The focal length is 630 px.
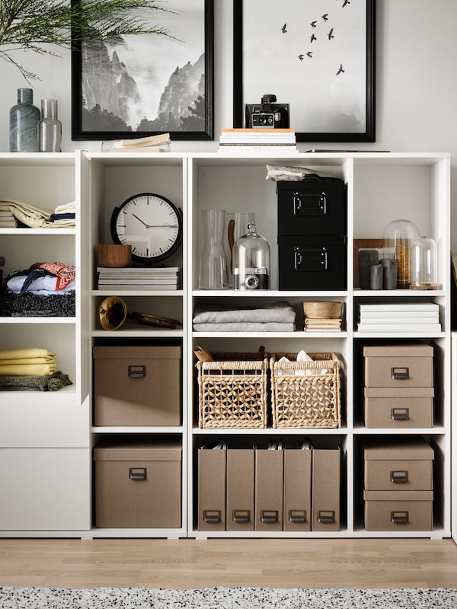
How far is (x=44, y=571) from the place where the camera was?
237cm

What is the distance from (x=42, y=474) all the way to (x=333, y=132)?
1.99m

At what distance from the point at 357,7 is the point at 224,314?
5.04 ft

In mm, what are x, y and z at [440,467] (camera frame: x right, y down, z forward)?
(912, 703, 2721)

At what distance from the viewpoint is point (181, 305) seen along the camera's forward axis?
299cm

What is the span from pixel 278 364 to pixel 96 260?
2.97 feet

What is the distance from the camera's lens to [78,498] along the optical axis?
2.65 metres

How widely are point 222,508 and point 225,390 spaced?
0.50 meters

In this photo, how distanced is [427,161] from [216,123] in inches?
38.0

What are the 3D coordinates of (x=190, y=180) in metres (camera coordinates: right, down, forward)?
(-0.16, -0.52, 2.64)

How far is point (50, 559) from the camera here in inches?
97.4

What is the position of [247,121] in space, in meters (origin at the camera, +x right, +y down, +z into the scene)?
(0.08, -0.78, 2.69)

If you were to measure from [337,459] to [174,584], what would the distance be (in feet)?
2.71

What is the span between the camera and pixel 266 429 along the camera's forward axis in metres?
2.65

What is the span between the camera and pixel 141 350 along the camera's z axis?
2660 mm

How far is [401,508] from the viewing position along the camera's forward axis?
2648 millimetres

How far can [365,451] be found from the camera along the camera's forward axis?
105 inches

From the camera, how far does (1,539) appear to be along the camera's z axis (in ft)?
8.73
